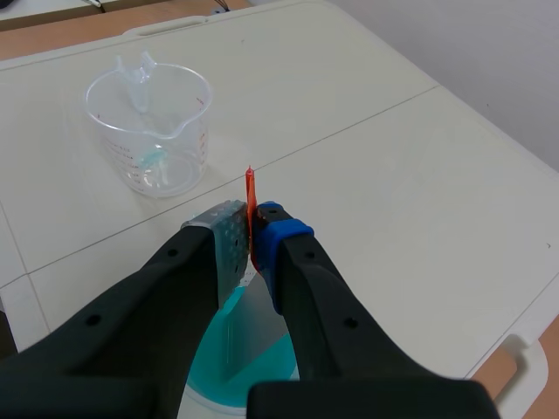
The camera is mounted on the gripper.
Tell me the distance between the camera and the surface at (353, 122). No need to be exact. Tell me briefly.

The camera is 16 inches from the surface at (353, 122).

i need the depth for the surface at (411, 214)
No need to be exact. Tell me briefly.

Roughly 14 inches from the viewpoint.

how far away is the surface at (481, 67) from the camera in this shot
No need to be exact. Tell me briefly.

That's 22 inches.

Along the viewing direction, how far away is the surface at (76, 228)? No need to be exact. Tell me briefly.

Roughly 11 inches from the viewpoint.

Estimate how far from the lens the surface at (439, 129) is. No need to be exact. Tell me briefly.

17 inches.

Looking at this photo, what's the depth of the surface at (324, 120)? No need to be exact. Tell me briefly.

Approximately 16 inches.

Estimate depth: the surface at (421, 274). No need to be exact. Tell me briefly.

Roughly 12 inches.

